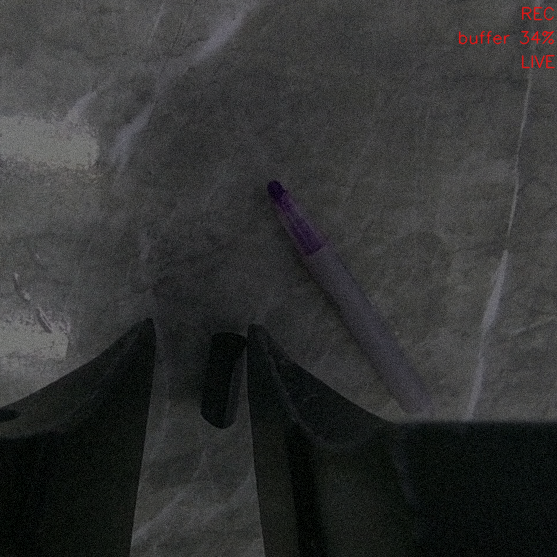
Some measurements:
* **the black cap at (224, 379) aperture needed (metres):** 0.012
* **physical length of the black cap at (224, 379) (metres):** 0.033
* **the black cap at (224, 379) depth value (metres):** 0.154
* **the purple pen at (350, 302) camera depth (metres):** 0.152
